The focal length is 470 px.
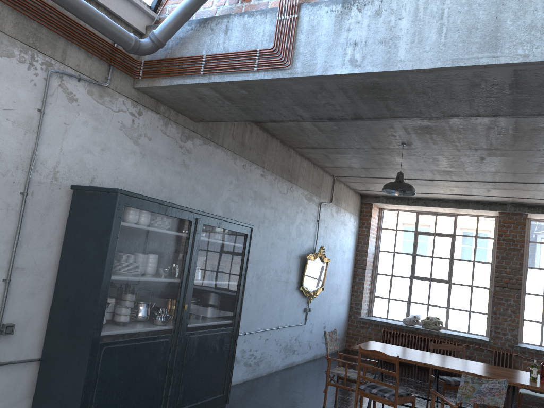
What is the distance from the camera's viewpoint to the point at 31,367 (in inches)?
157

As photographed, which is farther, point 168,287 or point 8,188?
point 168,287

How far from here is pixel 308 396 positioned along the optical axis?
6946 millimetres

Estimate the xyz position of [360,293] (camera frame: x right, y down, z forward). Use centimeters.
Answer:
(223, 224, 1179)

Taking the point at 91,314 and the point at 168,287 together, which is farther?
the point at 168,287

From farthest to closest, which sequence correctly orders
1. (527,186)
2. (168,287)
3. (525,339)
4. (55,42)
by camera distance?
(525,339) → (527,186) → (168,287) → (55,42)

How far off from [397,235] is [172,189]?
8310 millimetres

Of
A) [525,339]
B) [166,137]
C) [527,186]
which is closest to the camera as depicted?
[166,137]

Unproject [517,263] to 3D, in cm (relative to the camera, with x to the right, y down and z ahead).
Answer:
(540, 130, 1037)

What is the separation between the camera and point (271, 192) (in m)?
7.67

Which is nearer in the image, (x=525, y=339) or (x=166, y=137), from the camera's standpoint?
(x=166, y=137)

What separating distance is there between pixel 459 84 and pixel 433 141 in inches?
126

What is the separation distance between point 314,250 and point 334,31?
20.0ft

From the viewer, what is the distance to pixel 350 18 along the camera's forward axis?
3.83 meters

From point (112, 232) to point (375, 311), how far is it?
968 cm

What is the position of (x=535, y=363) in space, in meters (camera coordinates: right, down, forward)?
(3.20, 1.94, 5.73)

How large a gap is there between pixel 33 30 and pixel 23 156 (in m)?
1.02

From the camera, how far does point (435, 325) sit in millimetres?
11238

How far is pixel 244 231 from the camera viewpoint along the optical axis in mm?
5820

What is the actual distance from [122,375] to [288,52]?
10.3 feet

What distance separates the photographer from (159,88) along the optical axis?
4719 millimetres

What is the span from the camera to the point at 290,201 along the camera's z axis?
835cm

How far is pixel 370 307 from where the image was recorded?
12.3 meters
